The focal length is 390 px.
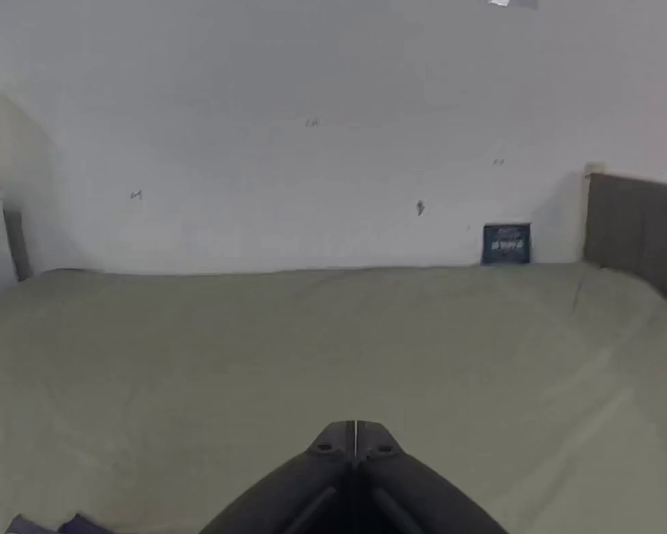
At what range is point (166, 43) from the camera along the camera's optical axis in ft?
3.585

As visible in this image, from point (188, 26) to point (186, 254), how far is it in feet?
2.569

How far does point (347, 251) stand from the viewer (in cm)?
126.2

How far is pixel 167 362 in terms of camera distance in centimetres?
65.3

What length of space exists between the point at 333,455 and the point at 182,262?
1325 mm

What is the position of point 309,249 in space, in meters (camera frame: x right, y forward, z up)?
(-0.081, 1.265, 0.058)

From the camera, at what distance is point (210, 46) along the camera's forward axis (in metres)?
1.096

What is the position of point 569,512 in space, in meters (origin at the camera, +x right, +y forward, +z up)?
(0.248, 0.310, -0.269)

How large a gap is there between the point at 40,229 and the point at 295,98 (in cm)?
116.1

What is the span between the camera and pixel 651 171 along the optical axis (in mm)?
1122

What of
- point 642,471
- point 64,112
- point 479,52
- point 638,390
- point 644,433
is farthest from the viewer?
point 64,112

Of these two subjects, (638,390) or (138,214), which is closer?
(638,390)

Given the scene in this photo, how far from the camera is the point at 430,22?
1.048 meters

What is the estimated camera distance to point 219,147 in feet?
3.896

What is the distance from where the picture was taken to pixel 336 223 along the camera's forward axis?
123.8 cm

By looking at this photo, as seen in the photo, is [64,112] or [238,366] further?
[64,112]

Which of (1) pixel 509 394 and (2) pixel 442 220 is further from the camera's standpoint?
(2) pixel 442 220

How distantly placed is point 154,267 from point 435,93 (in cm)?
113.3

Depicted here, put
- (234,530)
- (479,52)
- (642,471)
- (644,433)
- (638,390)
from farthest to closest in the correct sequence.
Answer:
(479,52)
(638,390)
(644,433)
(642,471)
(234,530)

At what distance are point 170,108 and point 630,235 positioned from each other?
147.4 cm

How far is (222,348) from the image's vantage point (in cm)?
71.1

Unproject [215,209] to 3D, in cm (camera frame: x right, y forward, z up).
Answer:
(-39.6, 124.4, 19.0)

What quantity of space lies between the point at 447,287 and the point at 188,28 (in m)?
1.161
